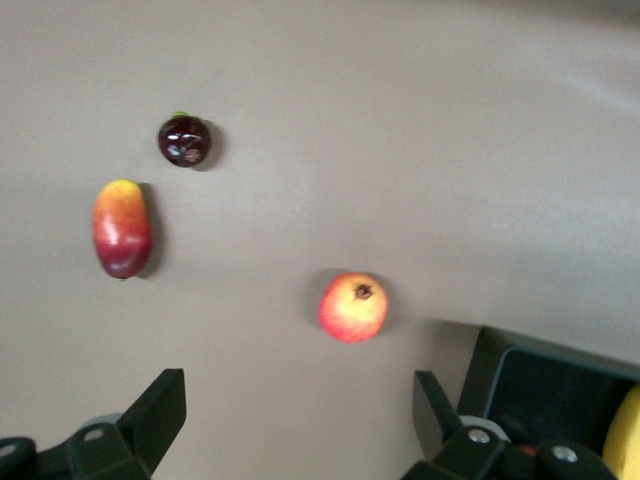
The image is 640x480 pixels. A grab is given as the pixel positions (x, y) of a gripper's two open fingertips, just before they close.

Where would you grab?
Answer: [[314, 298], [393, 314]]

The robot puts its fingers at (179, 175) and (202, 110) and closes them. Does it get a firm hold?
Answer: Yes

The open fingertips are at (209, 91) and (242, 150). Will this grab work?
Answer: No

